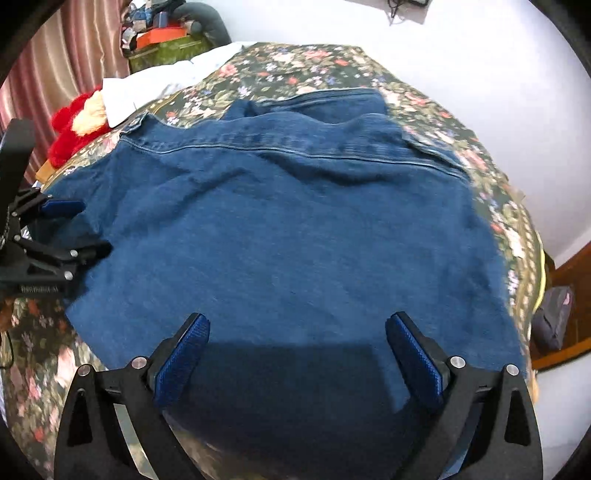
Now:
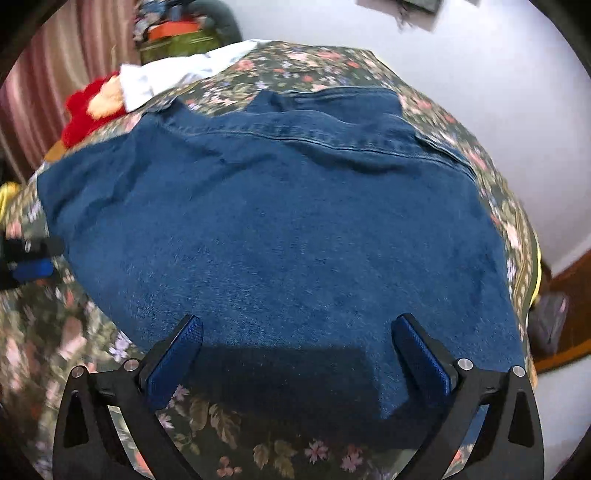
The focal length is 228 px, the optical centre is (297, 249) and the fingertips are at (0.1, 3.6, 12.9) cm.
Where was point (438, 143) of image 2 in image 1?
[430, 146]
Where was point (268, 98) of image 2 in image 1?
[243, 107]
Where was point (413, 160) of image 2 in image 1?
[400, 166]
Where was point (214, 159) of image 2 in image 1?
[187, 177]
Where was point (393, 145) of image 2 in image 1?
[377, 151]
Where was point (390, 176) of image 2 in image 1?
[374, 186]
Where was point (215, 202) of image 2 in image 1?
[192, 226]
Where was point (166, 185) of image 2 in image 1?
[144, 209]
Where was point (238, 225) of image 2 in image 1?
[218, 248]
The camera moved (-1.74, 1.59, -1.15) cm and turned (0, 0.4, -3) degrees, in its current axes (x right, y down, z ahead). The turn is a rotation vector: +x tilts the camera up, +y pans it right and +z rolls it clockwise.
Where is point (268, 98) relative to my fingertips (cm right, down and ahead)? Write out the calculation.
Match in image 1: (243, 107)
Lens distortion: too large to triangulate
Estimated depth ≈ 22.1 cm
Right of the camera ≈ -3.4 cm
Down from the camera ≈ -17.6 cm
From the fingertips = (right, down, depth) - fingertips = (-3.4, -17.6, 22.1) - (0.1, 3.6, 12.9) = (-3.5, -21.2, 9.2) cm
Between the fingers? no
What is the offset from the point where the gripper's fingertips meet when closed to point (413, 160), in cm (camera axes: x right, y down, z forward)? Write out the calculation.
Match in image 1: (400, 166)
Lens distortion: too large to triangulate
Estimated depth ≈ 16.0 cm
Right of the camera ≈ 9.5 cm
Down from the camera ≈ -7.3 cm
From the fingertips = (right, down, depth) - fingertips = (9.5, -7.3, 16.0) - (0.1, 3.6, 12.9) = (9.4, -10.9, 3.1) cm
Between the fingers? no
